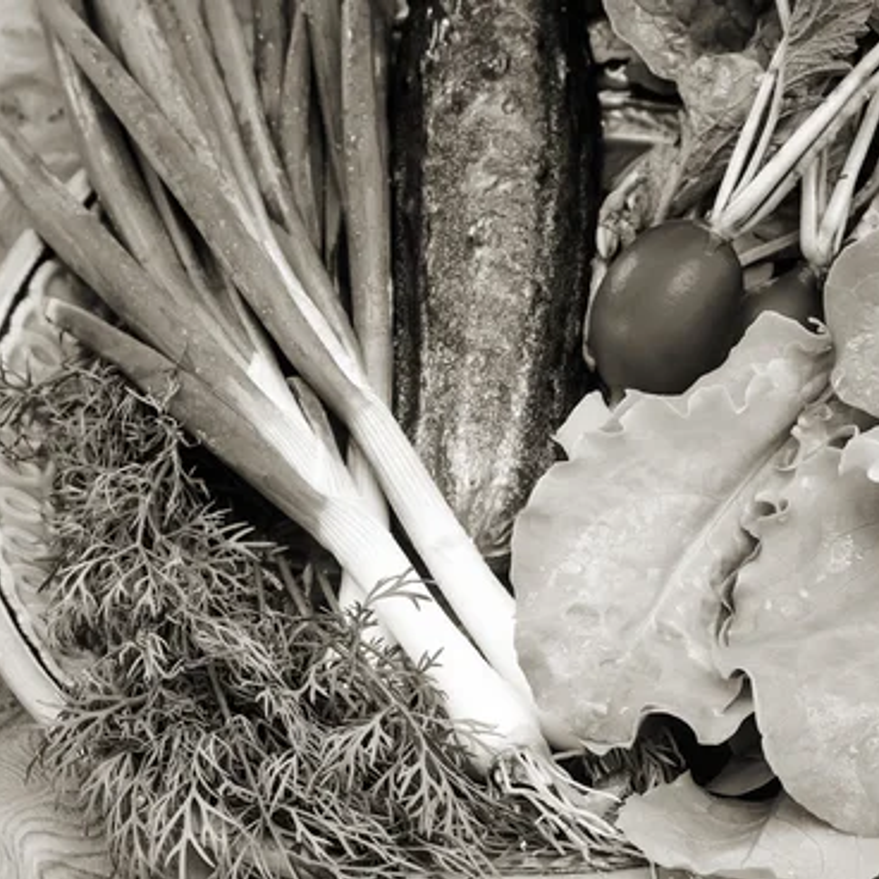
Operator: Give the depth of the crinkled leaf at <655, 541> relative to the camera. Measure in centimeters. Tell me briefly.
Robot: 46.4 cm.
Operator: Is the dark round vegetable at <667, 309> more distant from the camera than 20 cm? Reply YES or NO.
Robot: YES
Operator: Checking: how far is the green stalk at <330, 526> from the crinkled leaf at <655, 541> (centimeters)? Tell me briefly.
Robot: Approximately 7.2 cm.
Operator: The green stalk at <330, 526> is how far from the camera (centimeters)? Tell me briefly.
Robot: 49.6 cm or so.
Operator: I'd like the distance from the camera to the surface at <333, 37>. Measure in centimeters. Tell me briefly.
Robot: 53.8 cm, roughly.
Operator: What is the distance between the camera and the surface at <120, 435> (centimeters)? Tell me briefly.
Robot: The surface at <120, 435> sits about 49.6 cm away.
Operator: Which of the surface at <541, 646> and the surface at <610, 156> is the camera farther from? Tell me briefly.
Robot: The surface at <610, 156> is the more distant one.
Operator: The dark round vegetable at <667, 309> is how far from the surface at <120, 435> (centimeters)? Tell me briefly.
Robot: Estimated: 11.0 cm.
